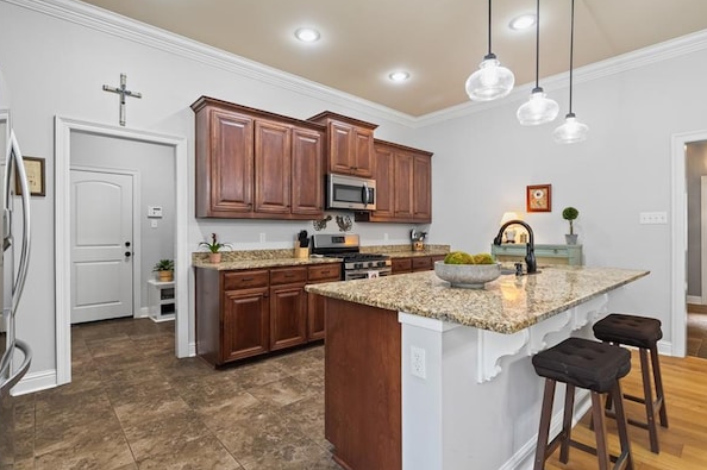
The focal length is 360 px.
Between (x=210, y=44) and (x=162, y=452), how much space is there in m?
3.33

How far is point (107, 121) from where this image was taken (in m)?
2.98

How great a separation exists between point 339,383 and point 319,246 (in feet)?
8.48

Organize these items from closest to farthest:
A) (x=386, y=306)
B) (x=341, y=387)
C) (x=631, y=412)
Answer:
(x=386, y=306)
(x=341, y=387)
(x=631, y=412)

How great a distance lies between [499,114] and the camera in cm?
476

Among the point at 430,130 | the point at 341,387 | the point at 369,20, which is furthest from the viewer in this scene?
the point at 430,130

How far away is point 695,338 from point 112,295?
702 centimetres

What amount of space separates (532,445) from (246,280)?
237 centimetres

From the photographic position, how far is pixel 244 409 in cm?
239

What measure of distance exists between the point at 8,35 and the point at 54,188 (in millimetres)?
1100

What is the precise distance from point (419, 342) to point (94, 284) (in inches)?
197

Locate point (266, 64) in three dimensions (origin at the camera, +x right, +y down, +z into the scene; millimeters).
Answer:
(-920, -1785, 3842)

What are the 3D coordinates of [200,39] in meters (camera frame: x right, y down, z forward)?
(-1.40, -1.79, 3.35)

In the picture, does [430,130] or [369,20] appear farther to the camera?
[430,130]

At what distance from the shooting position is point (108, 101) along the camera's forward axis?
9.85 ft

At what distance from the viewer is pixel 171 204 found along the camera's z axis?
5.47 metres

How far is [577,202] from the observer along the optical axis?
4074 millimetres

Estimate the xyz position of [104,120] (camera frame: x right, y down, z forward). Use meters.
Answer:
(-2.04, -0.93, 2.97)

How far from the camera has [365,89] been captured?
455cm

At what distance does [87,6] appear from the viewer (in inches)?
111

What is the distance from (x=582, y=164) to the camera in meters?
4.04

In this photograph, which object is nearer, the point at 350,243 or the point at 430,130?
the point at 350,243

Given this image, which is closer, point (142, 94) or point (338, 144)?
point (142, 94)
